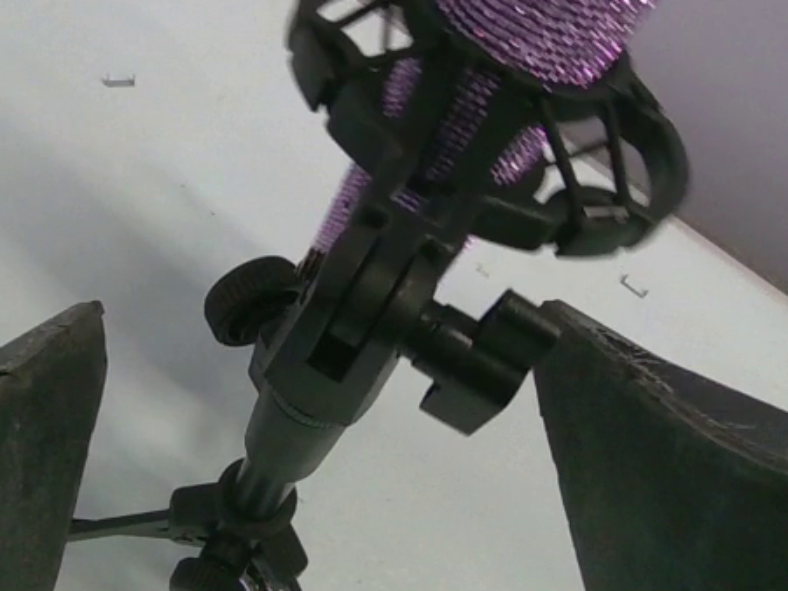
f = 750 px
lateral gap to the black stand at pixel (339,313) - right by 0.4cm
